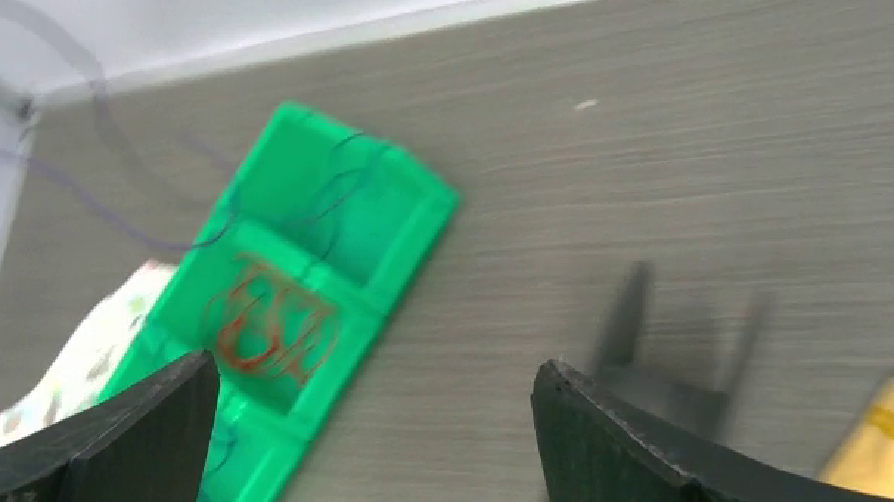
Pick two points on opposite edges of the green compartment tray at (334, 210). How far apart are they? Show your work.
Actual span ≈ 18.6 cm
Edges: (173, 276), (347, 383)
Span in the image = √((347 − 173)² + (383 − 276)²) = 204 px
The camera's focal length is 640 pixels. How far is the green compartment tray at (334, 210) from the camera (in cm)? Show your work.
Depth = focal length × actual span ÷ span in the image = 640 × 18.6 ÷ 204 = 58.4 cm
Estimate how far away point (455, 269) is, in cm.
55.1
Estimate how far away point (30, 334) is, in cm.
74.2
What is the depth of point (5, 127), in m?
0.896
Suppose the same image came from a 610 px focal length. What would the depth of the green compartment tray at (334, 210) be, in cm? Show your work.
Depth = focal length × actual span ÷ span in the image = 610 × 18.6 ÷ 204 = 55.6 cm
